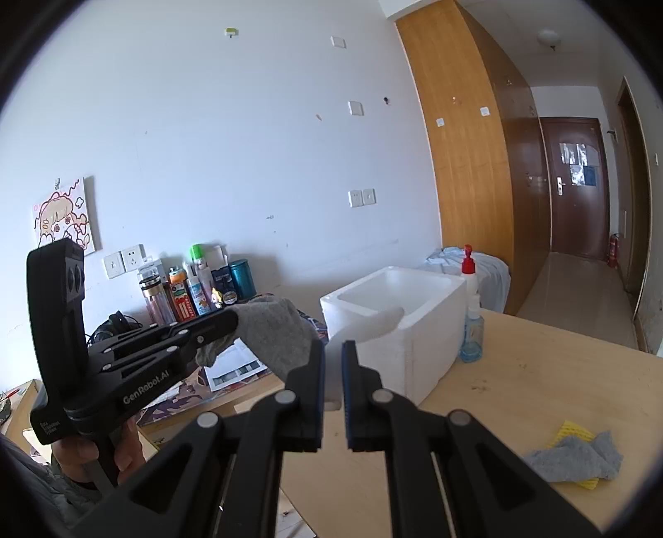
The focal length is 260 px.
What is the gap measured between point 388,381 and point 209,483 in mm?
317

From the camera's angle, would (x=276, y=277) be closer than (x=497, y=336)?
No

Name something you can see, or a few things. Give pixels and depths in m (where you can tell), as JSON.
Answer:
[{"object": "foam box", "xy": [402, 328]}, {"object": "blue sanitizer bottle", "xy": [472, 331], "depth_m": 0.392}, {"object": "red-pump bottle", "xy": [469, 269], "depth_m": 0.421}]

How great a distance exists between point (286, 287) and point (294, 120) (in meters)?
0.79

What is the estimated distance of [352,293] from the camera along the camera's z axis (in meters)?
0.43

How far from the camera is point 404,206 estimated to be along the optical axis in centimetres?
149.2

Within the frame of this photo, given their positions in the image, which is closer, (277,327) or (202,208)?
(277,327)

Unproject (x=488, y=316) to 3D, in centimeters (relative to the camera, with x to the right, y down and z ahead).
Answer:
(37.5, 8.4, 52.3)

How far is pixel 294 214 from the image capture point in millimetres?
1102

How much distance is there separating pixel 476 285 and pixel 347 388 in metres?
0.43

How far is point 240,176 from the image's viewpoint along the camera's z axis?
92.6cm

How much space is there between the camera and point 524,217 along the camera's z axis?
1.45 metres

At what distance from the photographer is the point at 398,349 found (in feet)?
0.96

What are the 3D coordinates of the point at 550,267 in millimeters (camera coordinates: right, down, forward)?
(2701, -179, 2286)

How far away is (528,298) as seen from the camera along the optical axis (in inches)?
72.12

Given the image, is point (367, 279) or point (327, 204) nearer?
point (367, 279)

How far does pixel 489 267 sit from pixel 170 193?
170.1 centimetres

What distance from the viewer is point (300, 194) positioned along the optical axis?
1098mm
